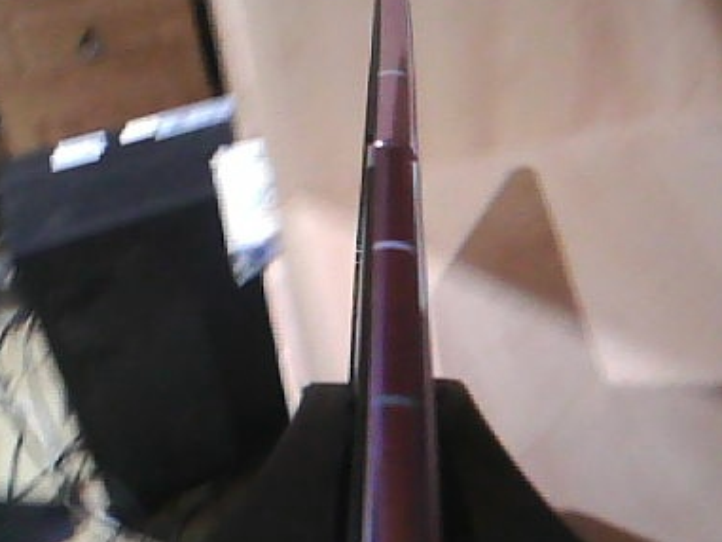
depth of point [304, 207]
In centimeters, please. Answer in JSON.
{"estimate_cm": 37.7}

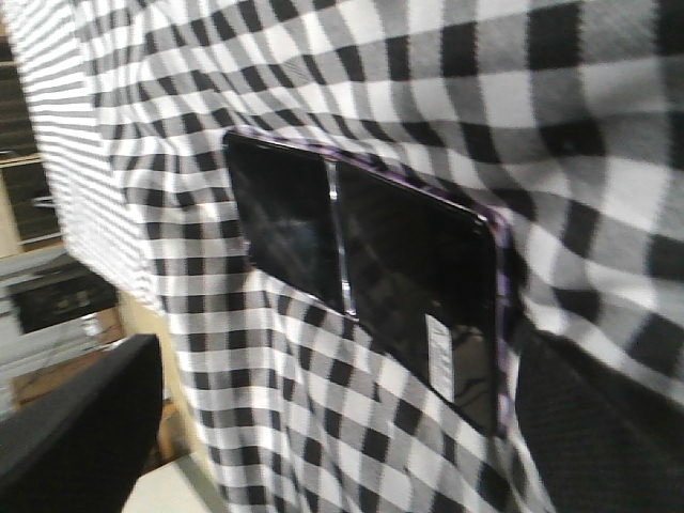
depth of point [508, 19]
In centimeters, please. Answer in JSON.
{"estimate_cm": 9.3}

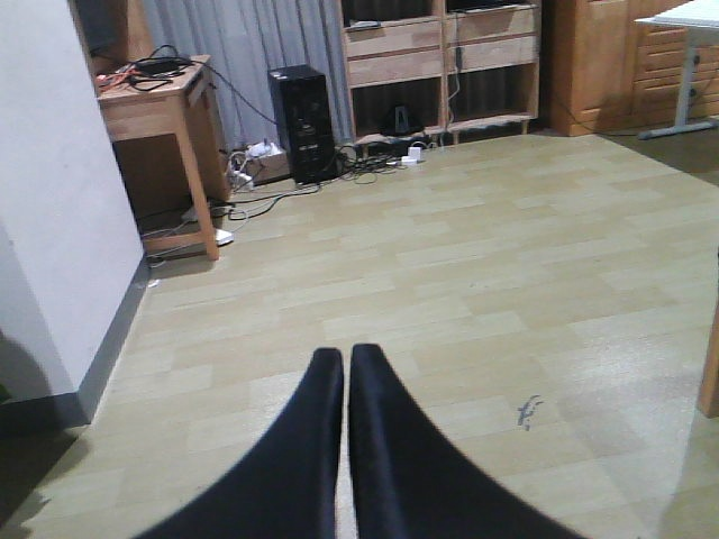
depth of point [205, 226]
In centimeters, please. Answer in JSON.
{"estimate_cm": 229.3}

